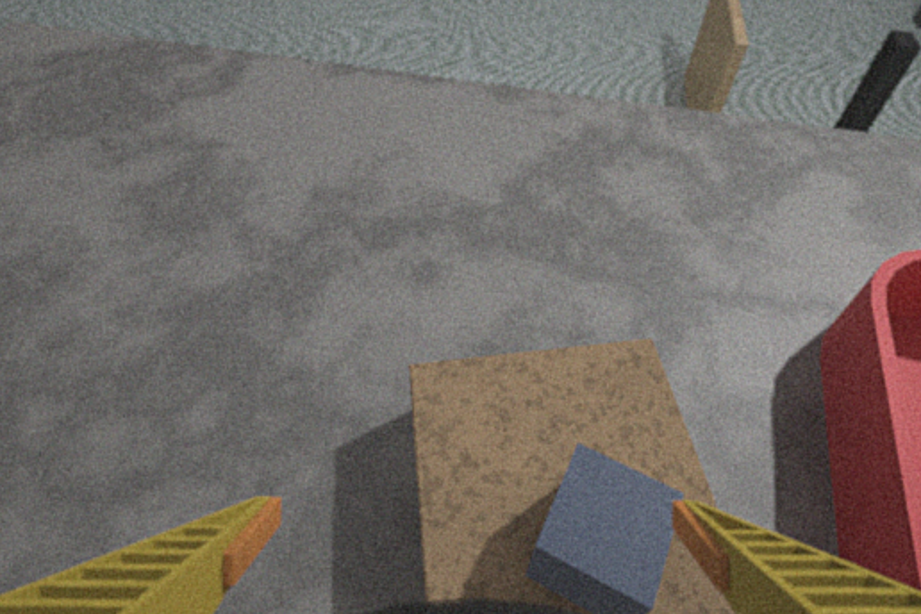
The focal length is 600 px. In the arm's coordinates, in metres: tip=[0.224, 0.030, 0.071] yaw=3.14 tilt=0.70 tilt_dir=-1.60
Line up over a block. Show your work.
Block: at (605, 538)
Spot straight below the gripper: (470, 586)
Error right in the image ≈ 0.037 m
Error up in the image ≈ 0.006 m
Image right, in the arm's axes = (cos(yaw), sin(yaw)) = (cos(3.14), sin(3.14)) = (-1.000, 0.002)
Image up, in the arm's axes = (-sin(yaw), cos(yaw)) = (-0.002, -1.000)
Move = error right × image right + error up × image up = 0.037 × (-1.000, 0.002) + 0.006 × (-0.002, -1.000) = (-0.037, -0.006) m
New position = tip + move = (0.224, 0.030) + (-0.037, -0.006) = (0.187, 0.024) m
Distance to move = √((-0.037)² + (-0.006)²) = 0.037 m
Lined up already (within 0.02 m)? 0.037 ≥ 0.02, so no
